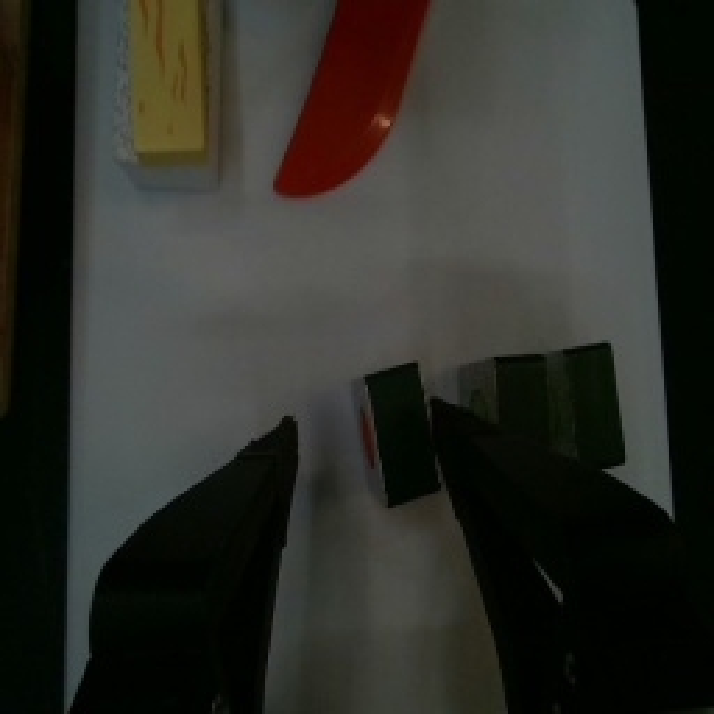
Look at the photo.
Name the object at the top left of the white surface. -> Toy egg sushi
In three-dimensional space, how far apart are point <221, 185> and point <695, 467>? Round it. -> around 25 centimetres
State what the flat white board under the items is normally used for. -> It is normally used as a surface for cutting food on.
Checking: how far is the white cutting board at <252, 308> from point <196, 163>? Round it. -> around 5 centimetres
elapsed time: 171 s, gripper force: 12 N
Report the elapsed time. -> The elapsed time is 171 s.
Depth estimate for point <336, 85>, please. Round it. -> around 20 centimetres
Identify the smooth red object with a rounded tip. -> It looks like the blade of a toy knife.
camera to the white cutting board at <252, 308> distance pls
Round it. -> around 19 centimetres
